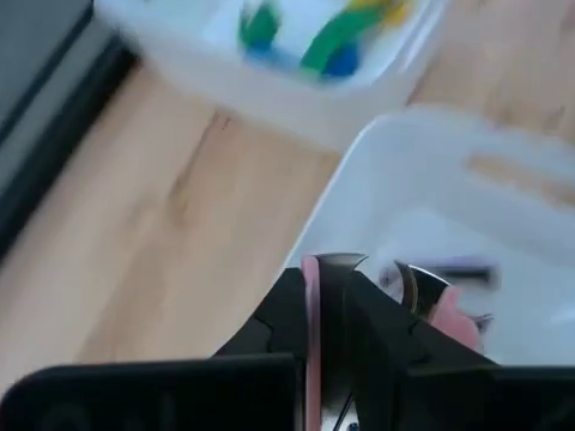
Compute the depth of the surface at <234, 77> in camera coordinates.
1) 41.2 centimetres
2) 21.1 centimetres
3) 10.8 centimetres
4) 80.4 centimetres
2)
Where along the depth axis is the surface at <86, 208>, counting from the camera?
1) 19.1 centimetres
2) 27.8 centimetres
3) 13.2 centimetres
2)
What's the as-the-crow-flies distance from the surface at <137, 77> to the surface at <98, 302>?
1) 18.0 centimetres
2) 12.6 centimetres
1)
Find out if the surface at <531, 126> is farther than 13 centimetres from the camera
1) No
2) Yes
2)
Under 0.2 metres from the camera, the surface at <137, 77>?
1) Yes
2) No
2)
